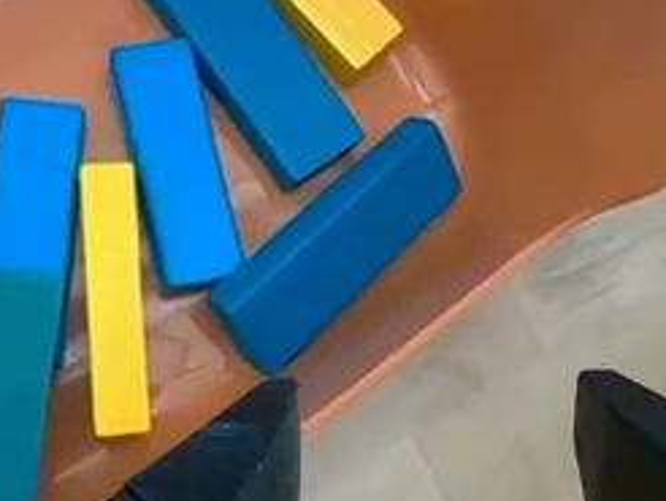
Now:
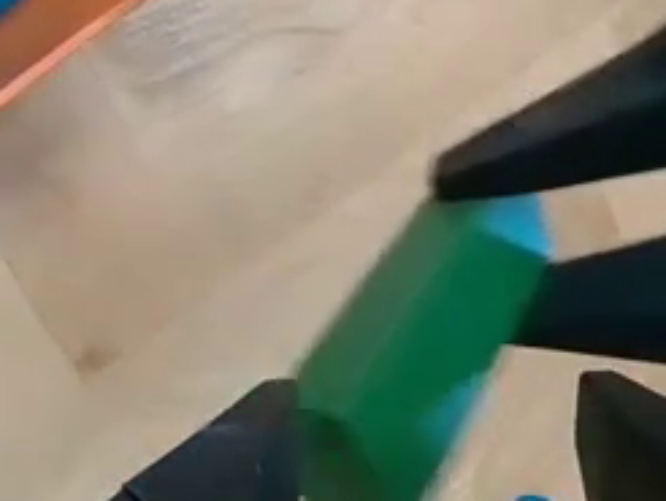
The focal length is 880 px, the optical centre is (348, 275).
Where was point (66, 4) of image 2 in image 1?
[493, 218]
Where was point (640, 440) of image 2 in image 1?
on the gripper
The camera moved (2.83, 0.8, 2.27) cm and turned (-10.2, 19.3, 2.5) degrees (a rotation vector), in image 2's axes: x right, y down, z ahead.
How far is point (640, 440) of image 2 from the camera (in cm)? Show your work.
Same point in image 1: it moves with the camera, so can't triangulate
Depth ≈ 8.6 cm
